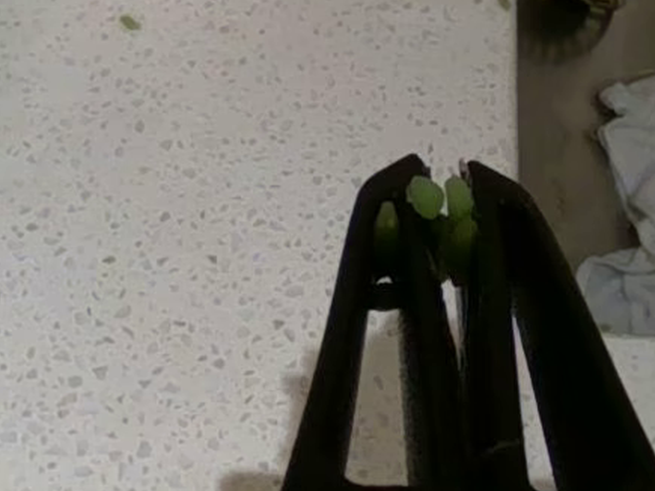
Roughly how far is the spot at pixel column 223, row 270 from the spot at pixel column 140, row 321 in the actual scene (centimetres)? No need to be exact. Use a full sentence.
A straight line from the spot at pixel column 223, row 270 to the spot at pixel column 140, row 321 would be 3 cm long.

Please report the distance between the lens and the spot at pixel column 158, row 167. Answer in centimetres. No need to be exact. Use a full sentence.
The distance from the camera to the spot at pixel column 158, row 167 is 35 cm.

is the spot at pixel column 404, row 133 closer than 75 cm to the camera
yes

